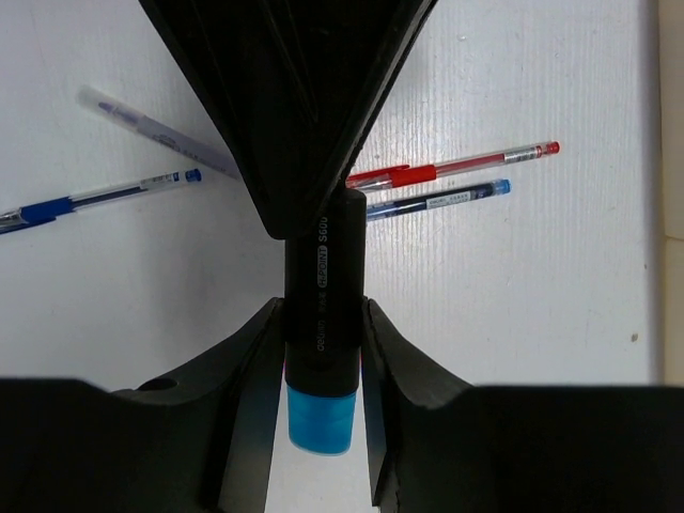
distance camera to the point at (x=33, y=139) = 26 centimetres.
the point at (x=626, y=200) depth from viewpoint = 29 centimetres.
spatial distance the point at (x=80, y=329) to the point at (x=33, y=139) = 13 centimetres.
